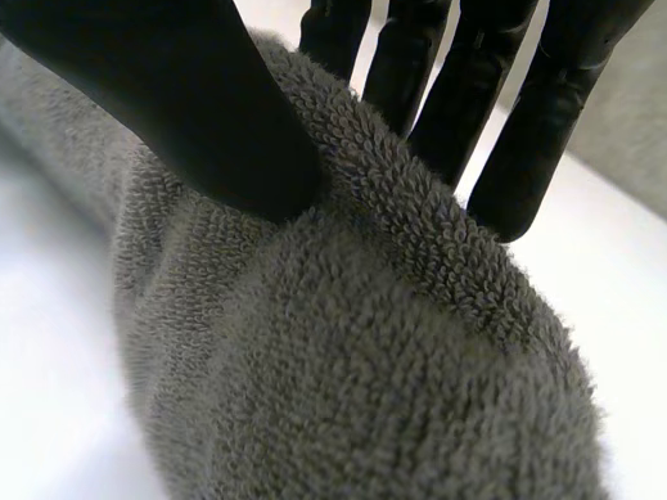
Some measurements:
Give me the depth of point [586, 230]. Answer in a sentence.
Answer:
The z-distance from the camera to point [586, 230] is 51.9 centimeters.
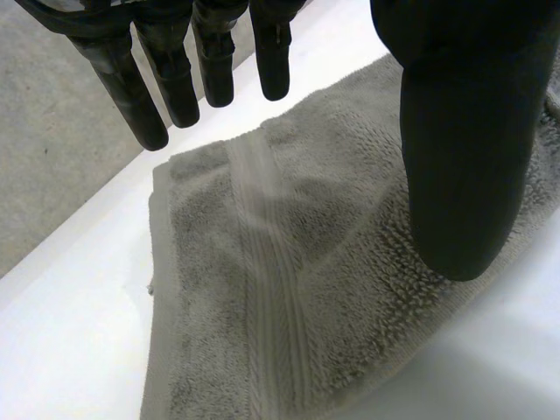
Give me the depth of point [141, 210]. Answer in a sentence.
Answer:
The z-distance from the camera to point [141, 210] is 45.5 centimeters.
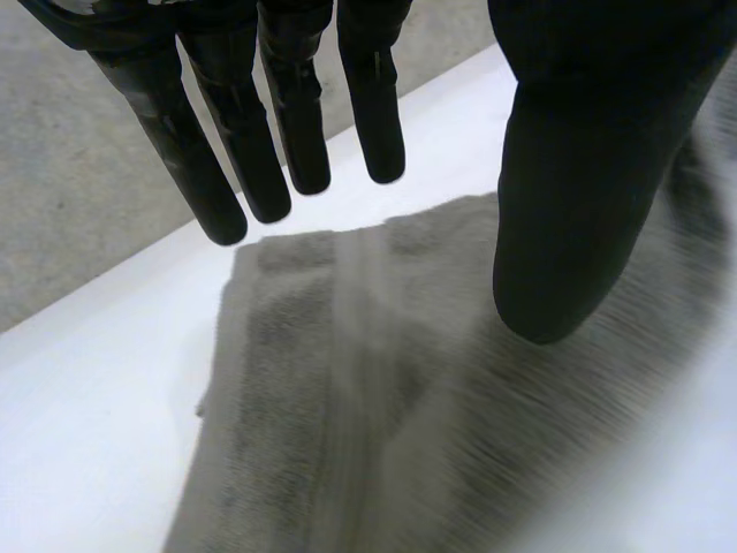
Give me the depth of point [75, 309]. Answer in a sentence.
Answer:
The z-distance from the camera to point [75, 309] is 53.8 centimeters.
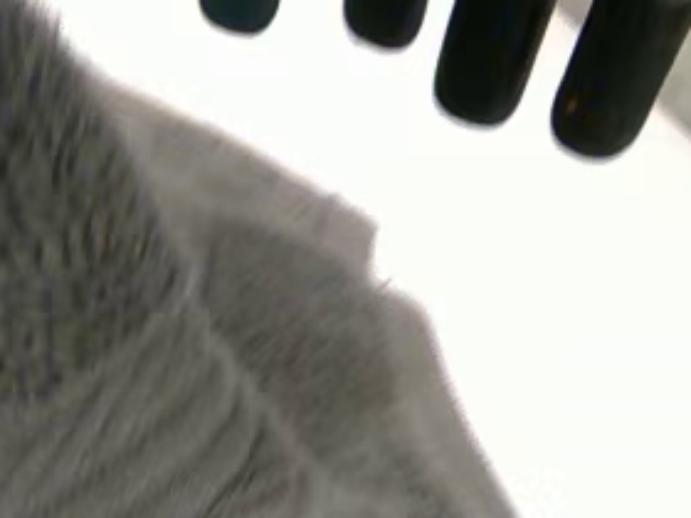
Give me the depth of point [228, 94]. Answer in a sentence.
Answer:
The z-distance from the camera to point [228, 94] is 37.7 centimeters.
